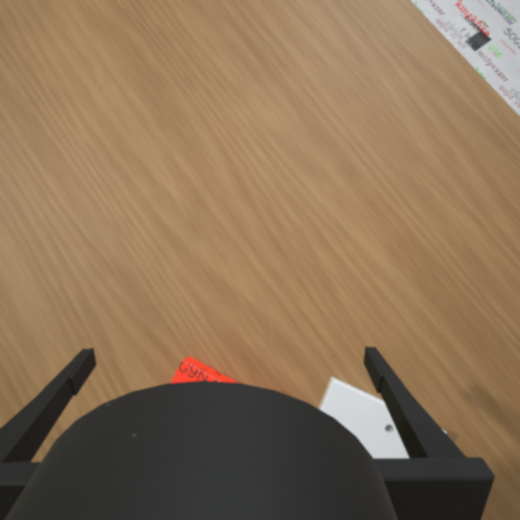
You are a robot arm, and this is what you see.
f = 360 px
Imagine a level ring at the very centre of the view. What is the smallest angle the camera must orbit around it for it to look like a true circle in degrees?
9

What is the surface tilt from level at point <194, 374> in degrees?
1

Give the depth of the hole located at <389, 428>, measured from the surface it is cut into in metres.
0.004

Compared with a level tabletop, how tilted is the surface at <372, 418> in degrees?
0

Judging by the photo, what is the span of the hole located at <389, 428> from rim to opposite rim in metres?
0.004

